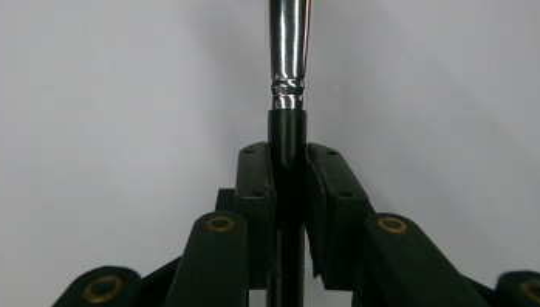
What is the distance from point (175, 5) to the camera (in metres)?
0.164

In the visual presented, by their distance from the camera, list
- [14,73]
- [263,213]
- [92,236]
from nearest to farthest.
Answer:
[263,213] < [92,236] < [14,73]

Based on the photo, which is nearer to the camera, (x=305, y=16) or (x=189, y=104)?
(x=305, y=16)

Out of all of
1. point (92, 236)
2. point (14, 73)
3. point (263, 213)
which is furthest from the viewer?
point (14, 73)

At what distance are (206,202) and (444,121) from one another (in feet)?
0.348

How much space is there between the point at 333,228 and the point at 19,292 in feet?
0.442

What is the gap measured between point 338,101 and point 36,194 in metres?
0.137

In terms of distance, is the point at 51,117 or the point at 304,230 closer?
the point at 304,230

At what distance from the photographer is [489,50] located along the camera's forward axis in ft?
0.505

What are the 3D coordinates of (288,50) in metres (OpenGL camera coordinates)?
(0.005, 0.026, -0.085)

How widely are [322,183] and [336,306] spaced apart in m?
0.069

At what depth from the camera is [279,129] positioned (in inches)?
3.49

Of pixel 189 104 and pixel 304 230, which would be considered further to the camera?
pixel 189 104

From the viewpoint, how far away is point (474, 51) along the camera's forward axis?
154 millimetres

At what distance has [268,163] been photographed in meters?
0.086

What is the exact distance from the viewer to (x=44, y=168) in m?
0.144

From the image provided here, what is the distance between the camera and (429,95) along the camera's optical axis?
14.8 centimetres

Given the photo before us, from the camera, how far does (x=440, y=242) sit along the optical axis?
0.433 ft

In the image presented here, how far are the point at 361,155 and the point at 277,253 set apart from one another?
0.070 meters

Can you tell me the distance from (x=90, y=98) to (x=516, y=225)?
0.614 ft

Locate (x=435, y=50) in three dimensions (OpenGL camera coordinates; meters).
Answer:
(0.075, 0.046, -0.154)

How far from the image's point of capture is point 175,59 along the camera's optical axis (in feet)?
0.512

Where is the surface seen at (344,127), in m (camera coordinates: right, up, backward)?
(0.032, 0.011, -0.145)
